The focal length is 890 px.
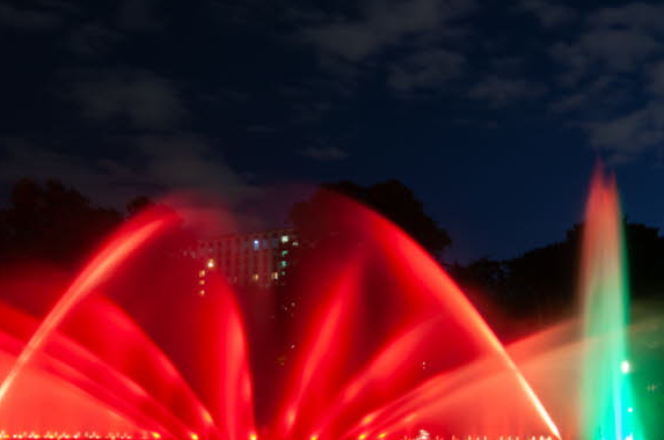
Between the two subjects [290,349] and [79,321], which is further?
[290,349]

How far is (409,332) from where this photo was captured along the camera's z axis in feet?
199

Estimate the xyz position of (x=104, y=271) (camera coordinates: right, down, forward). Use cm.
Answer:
(-1590, 360, 6157)

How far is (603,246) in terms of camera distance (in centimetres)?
5999

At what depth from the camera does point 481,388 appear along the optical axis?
63142 mm

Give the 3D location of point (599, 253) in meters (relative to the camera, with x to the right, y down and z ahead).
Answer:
(18.46, 2.31, 61.75)

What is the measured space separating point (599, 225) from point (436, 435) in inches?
716

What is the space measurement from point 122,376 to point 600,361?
35075 mm

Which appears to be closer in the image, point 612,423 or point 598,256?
point 612,423

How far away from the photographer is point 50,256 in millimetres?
57788

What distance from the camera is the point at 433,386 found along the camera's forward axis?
63275mm

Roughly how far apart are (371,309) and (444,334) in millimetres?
7231

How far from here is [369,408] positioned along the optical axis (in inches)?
2451

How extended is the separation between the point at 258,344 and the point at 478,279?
19325 mm

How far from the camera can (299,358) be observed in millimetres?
68870

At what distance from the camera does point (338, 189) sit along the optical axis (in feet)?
220

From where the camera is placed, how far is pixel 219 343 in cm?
7014

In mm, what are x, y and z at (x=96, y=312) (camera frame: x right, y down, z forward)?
(-16237, 6347, 60522)

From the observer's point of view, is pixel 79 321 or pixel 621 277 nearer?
pixel 79 321

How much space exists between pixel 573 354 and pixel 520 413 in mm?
5388

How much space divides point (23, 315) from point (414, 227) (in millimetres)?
28229
